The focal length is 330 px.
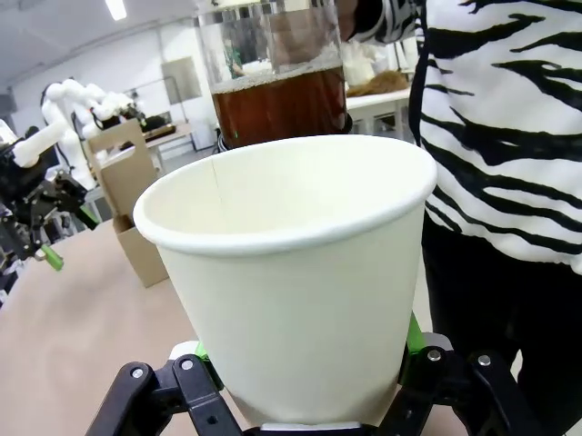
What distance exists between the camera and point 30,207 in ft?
1.105

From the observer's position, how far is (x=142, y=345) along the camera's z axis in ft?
1.096

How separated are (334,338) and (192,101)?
6.257 m

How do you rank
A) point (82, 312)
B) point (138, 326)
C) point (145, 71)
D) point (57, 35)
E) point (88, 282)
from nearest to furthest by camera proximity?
1. point (138, 326)
2. point (82, 312)
3. point (88, 282)
4. point (57, 35)
5. point (145, 71)

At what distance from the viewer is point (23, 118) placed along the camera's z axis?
4222 millimetres

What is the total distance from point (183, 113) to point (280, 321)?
6.231 metres

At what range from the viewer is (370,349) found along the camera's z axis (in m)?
0.082

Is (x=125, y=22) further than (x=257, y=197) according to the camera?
Yes

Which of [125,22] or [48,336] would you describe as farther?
[125,22]

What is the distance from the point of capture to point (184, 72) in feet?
17.616

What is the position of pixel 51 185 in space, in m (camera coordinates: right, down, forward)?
(-0.338, -0.055, 0.378)

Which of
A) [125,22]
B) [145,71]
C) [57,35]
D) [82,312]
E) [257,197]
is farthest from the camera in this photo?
[145,71]

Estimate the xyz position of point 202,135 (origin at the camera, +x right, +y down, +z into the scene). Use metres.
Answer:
(-1.534, -1.538, 5.432)

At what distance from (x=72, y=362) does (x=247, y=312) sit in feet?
1.276

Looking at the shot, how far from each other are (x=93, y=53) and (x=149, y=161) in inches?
239.88

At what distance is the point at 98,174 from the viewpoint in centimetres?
41.1

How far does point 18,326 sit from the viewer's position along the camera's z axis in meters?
0.405

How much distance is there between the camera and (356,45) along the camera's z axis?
2832 millimetres

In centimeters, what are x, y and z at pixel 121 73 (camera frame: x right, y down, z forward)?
(-304.4, -272.3, 494.9)

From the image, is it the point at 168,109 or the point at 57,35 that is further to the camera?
the point at 168,109

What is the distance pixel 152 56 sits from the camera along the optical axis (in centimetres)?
506.4

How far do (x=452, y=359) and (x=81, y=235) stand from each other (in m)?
0.845
